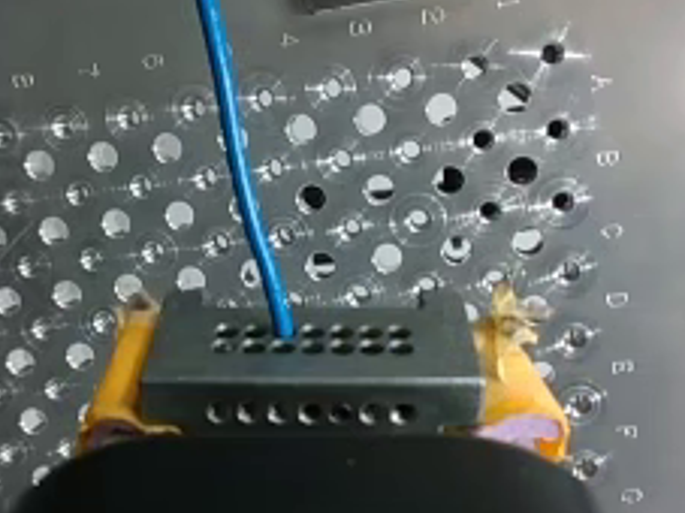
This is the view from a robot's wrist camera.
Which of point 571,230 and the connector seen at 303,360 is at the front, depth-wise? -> The connector seen at 303,360
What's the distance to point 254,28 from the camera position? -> 25.6 cm
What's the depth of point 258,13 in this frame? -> 25.5 cm
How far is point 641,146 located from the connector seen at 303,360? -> 17.0 cm
